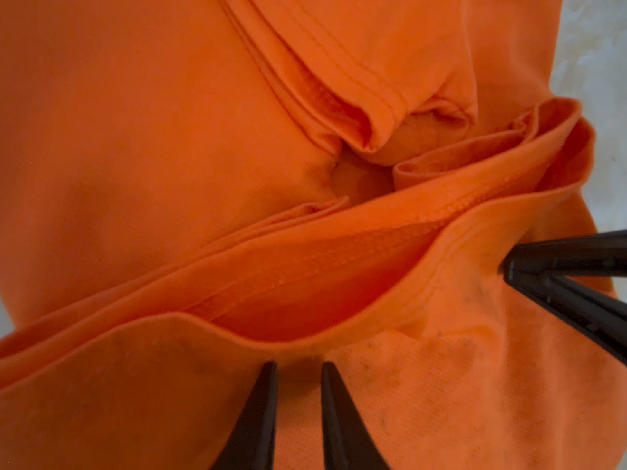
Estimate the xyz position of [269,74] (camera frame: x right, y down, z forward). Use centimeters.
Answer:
(-1.6, -5.3, 9.1)

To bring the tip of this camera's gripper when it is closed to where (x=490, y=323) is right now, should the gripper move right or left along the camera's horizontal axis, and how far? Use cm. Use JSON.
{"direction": "right", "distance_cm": 7.5}

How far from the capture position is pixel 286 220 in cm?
8.6

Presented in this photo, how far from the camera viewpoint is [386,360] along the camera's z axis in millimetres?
100

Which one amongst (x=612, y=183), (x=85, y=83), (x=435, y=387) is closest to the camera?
(x=85, y=83)

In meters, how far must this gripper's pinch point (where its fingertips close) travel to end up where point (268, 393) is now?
0.022

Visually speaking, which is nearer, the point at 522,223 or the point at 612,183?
the point at 522,223

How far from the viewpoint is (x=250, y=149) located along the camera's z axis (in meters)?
0.091

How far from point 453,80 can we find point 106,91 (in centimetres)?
12.2

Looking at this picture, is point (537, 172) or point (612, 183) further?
point (612, 183)

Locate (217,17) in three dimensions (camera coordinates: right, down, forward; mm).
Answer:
(-34, -71, 89)

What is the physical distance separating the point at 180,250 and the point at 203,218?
12 mm

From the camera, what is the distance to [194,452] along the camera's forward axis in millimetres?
84

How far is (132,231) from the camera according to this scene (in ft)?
0.270

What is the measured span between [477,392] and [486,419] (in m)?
0.011

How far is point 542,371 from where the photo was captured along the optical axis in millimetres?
115

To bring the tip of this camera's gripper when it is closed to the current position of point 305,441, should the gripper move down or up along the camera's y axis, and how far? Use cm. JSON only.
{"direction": "down", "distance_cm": 1.9}

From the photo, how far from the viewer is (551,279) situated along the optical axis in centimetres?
9.6

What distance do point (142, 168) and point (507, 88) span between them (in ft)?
0.487

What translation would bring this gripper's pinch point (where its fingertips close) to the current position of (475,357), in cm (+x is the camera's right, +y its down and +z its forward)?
(6.8, -0.3, 1.2)

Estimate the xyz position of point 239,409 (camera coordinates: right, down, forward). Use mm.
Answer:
(-24, 53, 86)

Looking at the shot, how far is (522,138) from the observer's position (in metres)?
0.098

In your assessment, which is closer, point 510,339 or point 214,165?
point 214,165

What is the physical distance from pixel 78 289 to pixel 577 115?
17.6 centimetres

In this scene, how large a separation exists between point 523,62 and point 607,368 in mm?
129

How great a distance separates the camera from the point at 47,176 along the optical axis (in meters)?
0.079

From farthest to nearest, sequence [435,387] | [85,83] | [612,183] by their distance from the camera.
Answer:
[612,183], [435,387], [85,83]
